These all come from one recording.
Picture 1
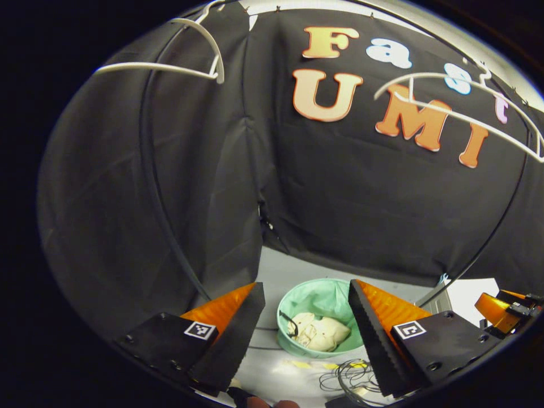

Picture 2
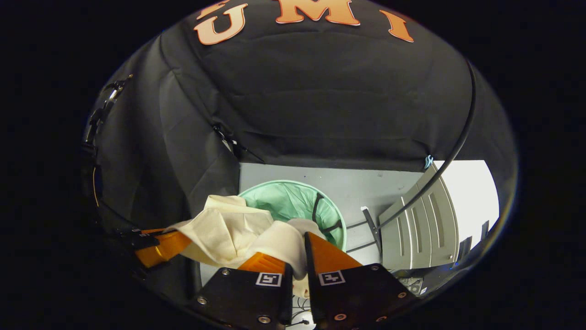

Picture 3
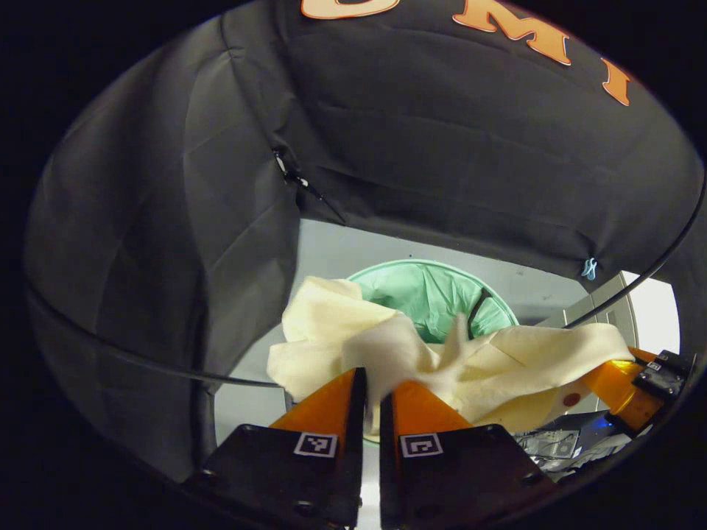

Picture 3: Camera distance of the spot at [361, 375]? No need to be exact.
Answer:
0.13 meters
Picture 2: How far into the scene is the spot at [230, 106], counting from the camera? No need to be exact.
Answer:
0.70 meters
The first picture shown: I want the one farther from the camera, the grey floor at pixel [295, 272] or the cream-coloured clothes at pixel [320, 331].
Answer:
The grey floor
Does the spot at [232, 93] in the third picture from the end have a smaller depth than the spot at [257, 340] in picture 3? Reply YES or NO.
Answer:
YES
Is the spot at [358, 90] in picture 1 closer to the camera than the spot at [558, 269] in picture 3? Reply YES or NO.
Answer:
YES
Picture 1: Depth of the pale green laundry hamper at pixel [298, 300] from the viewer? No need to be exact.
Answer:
0.65 meters
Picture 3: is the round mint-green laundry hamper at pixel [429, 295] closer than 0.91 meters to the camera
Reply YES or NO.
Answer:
YES
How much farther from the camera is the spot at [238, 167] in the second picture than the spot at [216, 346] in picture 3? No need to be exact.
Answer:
0.43 meters
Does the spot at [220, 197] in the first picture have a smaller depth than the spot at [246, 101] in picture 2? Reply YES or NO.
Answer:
NO
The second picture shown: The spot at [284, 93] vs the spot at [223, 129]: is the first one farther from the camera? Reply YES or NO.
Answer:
NO
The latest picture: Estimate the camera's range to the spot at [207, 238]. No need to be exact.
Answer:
0.62 meters
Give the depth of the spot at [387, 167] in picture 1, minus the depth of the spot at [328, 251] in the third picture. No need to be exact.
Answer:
-0.30 meters
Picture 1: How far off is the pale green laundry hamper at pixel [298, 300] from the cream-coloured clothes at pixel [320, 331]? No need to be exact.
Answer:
0.23 meters
